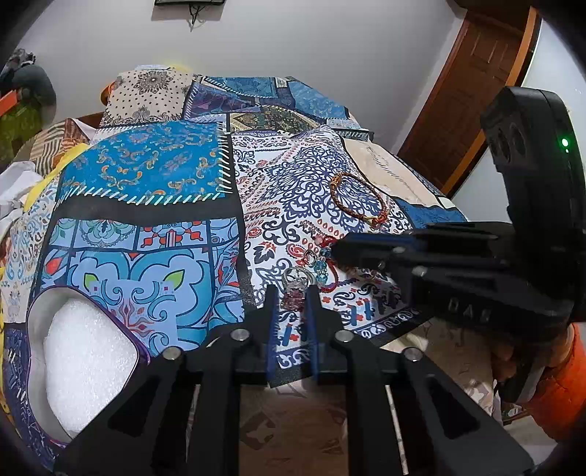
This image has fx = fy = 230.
3D distance between the patterned cloth seen at [147, 176] and the spot at [234, 157] = 0.110 m
farther from lens, the patterned cloth seen at [147, 176] or the spot at [245, 140] = The spot at [245, 140]
the spot at [355, 309] distance to camera = 0.122 m
the spot at [201, 165] depth from viewpoint = 0.235 m
viewer distance to the spot at [234, 157] = 0.263 m
